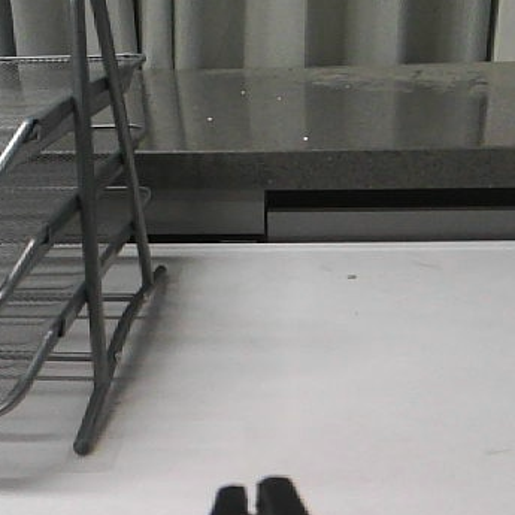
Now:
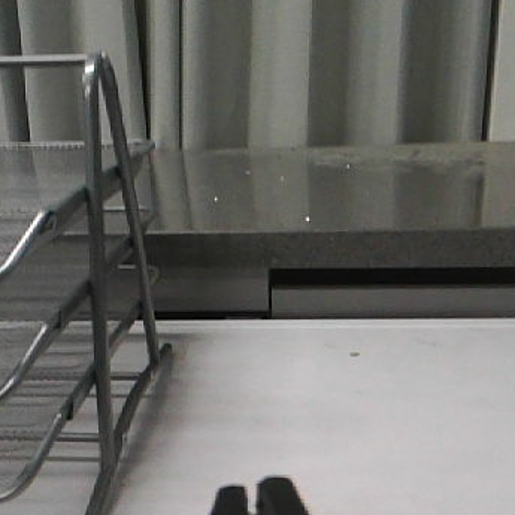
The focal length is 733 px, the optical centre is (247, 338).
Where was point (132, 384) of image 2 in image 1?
[125, 305]
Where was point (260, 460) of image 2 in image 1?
[256, 380]
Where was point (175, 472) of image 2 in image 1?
[169, 391]
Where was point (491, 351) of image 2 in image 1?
[490, 273]
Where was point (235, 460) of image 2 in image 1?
[230, 380]
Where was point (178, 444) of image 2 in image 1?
[172, 364]
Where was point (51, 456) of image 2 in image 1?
[44, 375]
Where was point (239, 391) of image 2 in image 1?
[234, 313]
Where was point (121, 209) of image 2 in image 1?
[111, 126]
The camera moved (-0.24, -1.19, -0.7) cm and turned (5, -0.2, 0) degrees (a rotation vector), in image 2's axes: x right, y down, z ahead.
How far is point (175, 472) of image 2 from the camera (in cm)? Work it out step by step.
In image 1: (169, 391)
Lens distortion: small
Without the rotation = (169, 391) rotated by (-5, 0.2, 0) degrees = (171, 456)
Parallax in y = 456 − 472 = -16 px
Pixels from centre = 456 − 338 = 118 px
Depth = (focal length × move down − pixels from centre × move ahead) ÷ parallax = (733 × (-1.19) − 118 × (-0.7)) ÷ (-16) = (-872.27 − (-82.6)) ÷ (-16) = -789.67 ÷ (-16) = 49.4 cm
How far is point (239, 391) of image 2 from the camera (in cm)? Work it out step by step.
In image 1: (234, 313)
Lens distortion: small
Without the rotation = (234, 313) rotated by (-5, 0.2, 0) degrees = (237, 377)
Parallax in y = 377 − 391 = -14 px
Pixels from centre = 377 − 338 = 39 px
Depth = (focal length × move down − pixels from centre × move ahead) ÷ parallax = (733 × (-1.19) − 39 × (-0.7)) ÷ (-14) = (-872.27 − (-27.3)) ÷ (-14) = -844.97 ÷ (-14) = 60.4 cm
